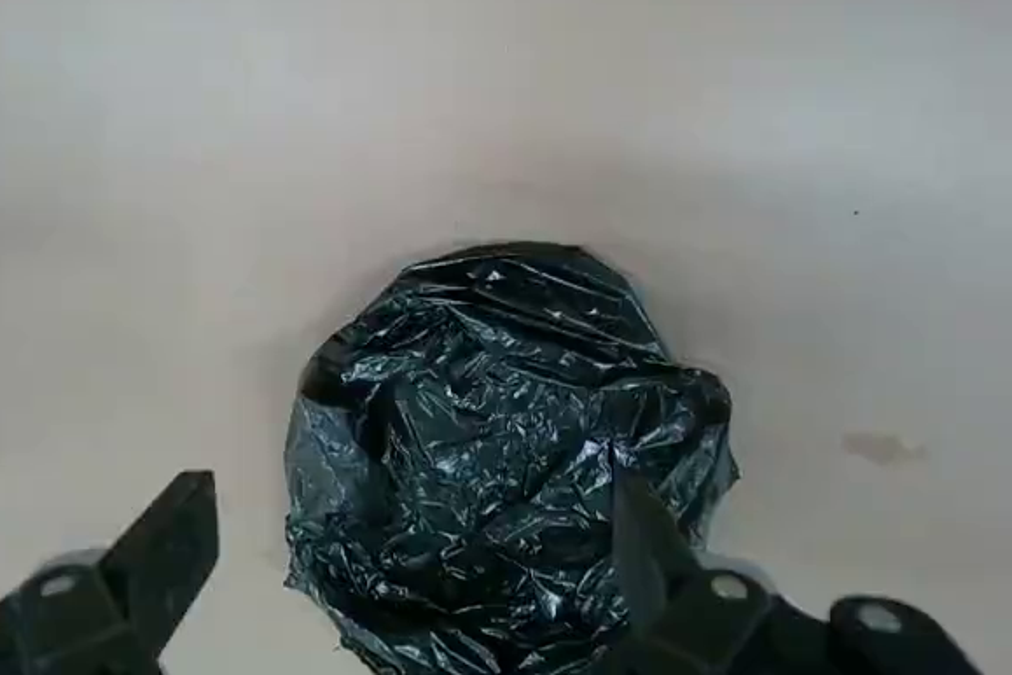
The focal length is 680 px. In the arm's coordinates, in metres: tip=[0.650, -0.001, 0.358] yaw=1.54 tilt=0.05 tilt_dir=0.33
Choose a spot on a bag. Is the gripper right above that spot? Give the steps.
Bag: pixel (506, 431)
Where the gripper would land: (443, 249)
Gap right in the image ≈ 0.048 m
Gap up in the image ≈ -0.143 m
Image right, in the arm's axes = (cos(yaw), sin(yaw)) = (cos(1.54), sin(1.54)) = (0.031, 1.000)
Image up, in the arm's axes = (-sin(yaw), cos(yaw)) = (-1.000, 0.031)
Move = gap right × image right + gap up × image up = 0.048 × (0.031, 1.000) + (-0.143) × (-1.000, 0.031) = (0.144, 0.044) m
Goal = tip + move = (0.650, -0.001) + (0.144, 0.044) = (0.794, 0.043) m
Distance to move = √(0.144² + 0.044²) = 0.151 m
Lined up (within 0.02 m)? 0.151 ≥ 0.02, so no
